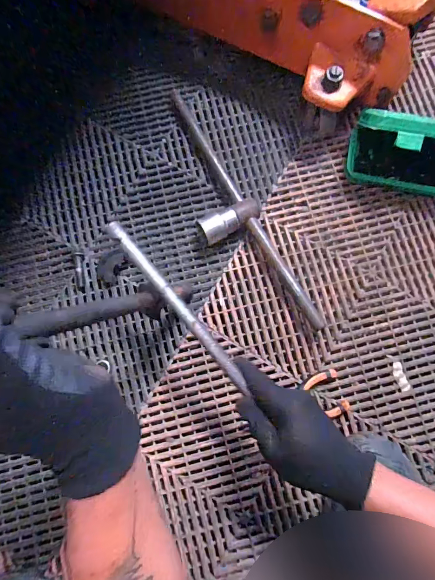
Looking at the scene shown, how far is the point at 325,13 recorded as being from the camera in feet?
1.58

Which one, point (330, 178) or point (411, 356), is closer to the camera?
point (411, 356)

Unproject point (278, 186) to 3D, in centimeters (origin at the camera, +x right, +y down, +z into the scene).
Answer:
(10.1, -17.2, 57.6)

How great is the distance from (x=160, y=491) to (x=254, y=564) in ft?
0.52

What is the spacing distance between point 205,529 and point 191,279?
354 mm

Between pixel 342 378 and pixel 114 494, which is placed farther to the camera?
pixel 342 378

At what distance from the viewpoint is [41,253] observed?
1.815 ft

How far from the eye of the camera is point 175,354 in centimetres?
52.2

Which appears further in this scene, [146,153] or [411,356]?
[146,153]

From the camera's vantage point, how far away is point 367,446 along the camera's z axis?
44.2 centimetres

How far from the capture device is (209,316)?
52.8cm

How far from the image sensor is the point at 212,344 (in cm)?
38.6

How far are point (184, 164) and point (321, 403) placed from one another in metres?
0.44

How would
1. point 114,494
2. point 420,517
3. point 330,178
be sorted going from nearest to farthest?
point 114,494
point 420,517
point 330,178

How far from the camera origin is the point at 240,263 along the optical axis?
1.798ft

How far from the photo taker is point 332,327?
0.53 m

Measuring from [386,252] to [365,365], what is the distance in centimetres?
18.2

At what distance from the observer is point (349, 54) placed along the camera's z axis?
500 mm

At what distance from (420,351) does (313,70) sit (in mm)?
448

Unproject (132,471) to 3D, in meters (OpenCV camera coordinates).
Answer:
(-0.053, 0.113, 0.217)

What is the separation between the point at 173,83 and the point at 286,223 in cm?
31.5

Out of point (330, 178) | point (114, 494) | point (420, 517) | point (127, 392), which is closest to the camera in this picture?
point (114, 494)

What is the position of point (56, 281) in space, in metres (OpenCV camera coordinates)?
(-0.253, -0.014, 0.544)
